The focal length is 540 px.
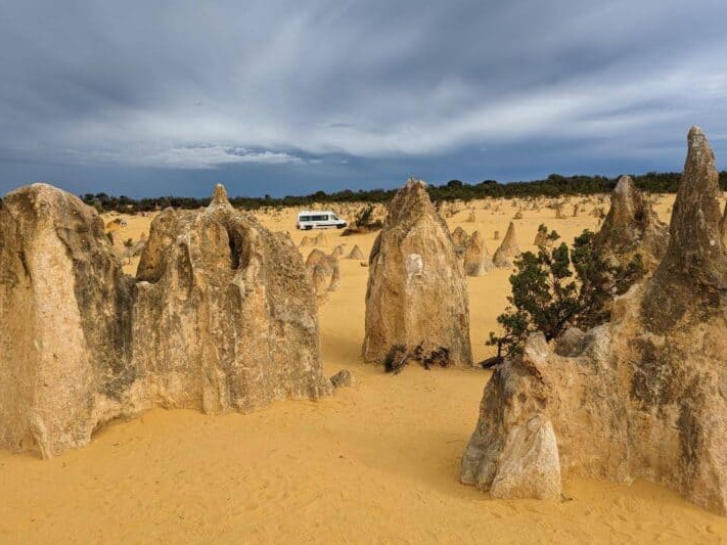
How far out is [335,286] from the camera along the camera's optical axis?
1739 cm

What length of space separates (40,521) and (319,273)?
38.0ft

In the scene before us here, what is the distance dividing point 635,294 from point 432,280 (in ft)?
14.3

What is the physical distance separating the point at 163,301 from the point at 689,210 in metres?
5.66

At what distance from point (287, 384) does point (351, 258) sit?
17.3 metres

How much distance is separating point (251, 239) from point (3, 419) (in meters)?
3.41

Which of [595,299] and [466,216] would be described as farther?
[466,216]

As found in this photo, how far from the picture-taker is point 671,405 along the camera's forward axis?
4807mm

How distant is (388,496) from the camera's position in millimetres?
4926

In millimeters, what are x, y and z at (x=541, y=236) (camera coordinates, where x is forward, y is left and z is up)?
(23393, -7623, 1535)

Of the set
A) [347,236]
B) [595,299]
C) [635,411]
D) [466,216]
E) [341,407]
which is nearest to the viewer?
[635,411]

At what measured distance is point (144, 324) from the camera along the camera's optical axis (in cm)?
641

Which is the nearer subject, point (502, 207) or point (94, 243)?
point (94, 243)

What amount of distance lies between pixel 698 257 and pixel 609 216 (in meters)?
8.15

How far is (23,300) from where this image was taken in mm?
5559

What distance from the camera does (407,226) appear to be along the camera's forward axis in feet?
31.6

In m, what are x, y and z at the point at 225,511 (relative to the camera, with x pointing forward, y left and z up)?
(4.71, 1.21, -2.10)

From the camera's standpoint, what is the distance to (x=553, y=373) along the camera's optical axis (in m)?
4.89

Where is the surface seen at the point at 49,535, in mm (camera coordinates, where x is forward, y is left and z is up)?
(4433, 2618, -2191)

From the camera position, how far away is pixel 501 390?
16.2ft

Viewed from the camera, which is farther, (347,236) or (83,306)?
(347,236)

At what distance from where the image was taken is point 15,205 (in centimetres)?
560

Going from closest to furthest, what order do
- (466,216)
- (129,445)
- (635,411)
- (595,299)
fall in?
(635,411), (129,445), (595,299), (466,216)
